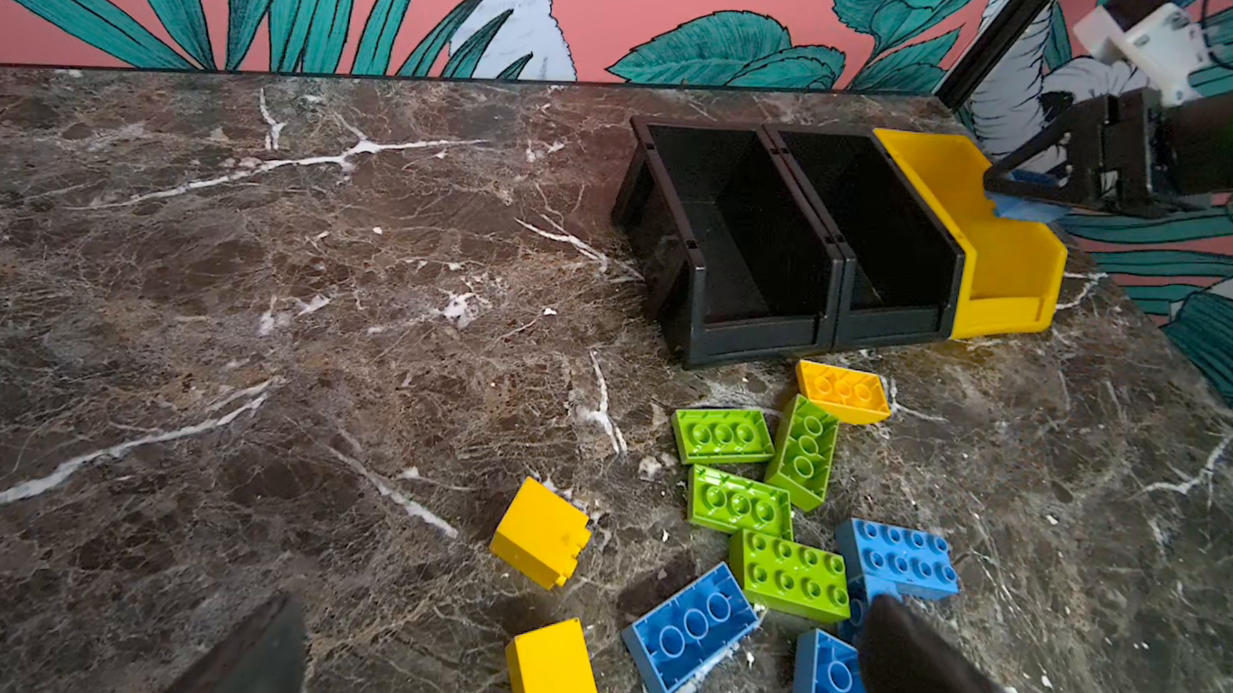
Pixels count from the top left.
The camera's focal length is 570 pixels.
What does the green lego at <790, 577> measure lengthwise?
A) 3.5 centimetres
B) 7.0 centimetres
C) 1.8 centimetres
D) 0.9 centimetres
B) 7.0 centimetres

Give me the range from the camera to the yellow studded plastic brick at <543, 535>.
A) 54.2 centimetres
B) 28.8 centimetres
B) 28.8 centimetres

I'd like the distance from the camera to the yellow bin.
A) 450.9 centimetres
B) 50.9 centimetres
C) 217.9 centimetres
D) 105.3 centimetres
B) 50.9 centimetres

